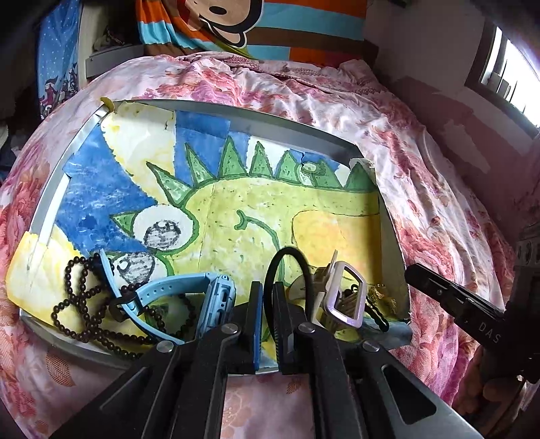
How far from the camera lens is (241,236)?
0.586 ft

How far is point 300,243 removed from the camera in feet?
0.639

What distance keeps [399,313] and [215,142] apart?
270 mm

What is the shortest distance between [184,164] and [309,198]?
0.457 ft

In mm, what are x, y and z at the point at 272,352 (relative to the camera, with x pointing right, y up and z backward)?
(4, -81, -128)

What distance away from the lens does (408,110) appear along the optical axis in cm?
79.4

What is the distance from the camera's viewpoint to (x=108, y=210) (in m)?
0.146

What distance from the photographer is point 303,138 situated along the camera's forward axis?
248 millimetres

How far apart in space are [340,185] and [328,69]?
1249 millimetres

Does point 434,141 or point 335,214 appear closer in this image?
point 335,214

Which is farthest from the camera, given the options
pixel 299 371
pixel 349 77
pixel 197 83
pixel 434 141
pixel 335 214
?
pixel 349 77

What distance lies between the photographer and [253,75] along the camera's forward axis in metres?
0.636

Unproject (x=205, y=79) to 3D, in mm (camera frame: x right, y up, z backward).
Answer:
(-110, 277, -281)

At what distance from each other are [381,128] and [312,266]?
66.4cm

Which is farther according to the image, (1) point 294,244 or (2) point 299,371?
(1) point 294,244

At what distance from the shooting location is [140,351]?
10.6 centimetres

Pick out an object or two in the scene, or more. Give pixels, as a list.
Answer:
- black band [287, 270]

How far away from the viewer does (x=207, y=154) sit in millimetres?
206
